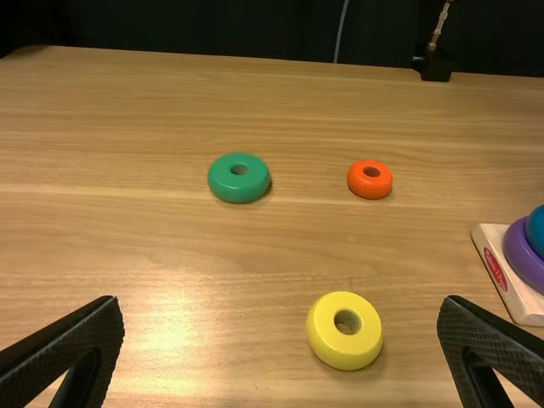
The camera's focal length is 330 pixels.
So how far away from us is the spot at (x=171, y=252) in this picture? No need to be exact.
Answer: ~26cm.
The spot at (x=332, y=335) — depth? No need to be exact.
Answer: ~20cm.
So how far away from us is the spot at (x=78, y=207) in this picture? No need to be exact.
Answer: ~29cm.
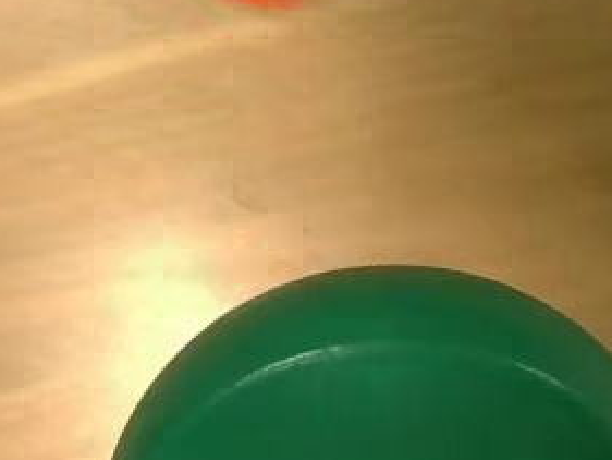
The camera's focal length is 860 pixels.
So how far away from us is the spot at (x=151, y=310) in this picture? No need to be exact.
Answer: ~26cm.
The spot at (x=462, y=284) — depth? No need to be exact.
Answer: ~8cm.
So how far away from us is the spot at (x=25, y=441) in this picture? No need to be exact.
Answer: ~27cm.
